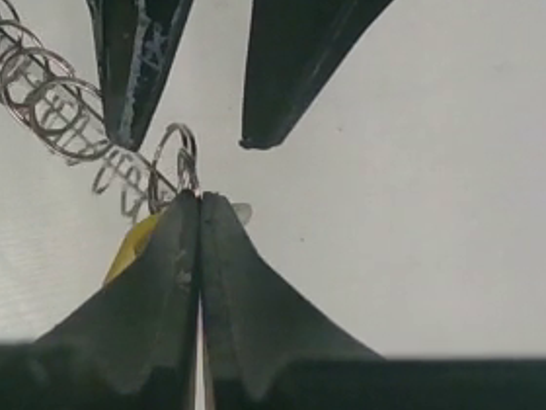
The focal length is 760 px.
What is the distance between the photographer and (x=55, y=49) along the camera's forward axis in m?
0.432

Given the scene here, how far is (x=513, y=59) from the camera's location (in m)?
0.570

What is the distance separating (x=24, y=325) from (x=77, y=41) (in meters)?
0.168

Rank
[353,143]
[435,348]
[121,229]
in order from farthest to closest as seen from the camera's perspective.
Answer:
[435,348] → [353,143] → [121,229]

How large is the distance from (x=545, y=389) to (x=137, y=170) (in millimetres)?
436

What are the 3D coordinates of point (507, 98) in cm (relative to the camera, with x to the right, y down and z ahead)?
(17.1, -7.9, 57.0)

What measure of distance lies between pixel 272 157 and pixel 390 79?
4.11 inches

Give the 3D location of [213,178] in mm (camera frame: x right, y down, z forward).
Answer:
(-38, -17, 479)

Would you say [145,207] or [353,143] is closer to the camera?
[145,207]

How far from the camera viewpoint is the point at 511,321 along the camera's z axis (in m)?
0.582

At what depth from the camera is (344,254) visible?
0.521m

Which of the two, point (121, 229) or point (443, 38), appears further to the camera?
point (443, 38)

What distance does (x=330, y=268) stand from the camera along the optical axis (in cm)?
51.8

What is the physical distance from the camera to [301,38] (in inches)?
6.38

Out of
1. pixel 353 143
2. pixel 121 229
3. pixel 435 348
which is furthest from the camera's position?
pixel 435 348

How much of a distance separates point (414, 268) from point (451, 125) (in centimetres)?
10.4

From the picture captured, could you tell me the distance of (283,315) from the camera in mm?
91

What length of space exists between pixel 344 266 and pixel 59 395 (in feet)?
1.617

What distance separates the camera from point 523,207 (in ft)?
1.906

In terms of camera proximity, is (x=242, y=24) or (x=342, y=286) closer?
(x=242, y=24)

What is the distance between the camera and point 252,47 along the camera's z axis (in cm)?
18.0

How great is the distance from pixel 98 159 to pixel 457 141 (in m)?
0.258

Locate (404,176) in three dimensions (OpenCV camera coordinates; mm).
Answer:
(90, -21, 537)
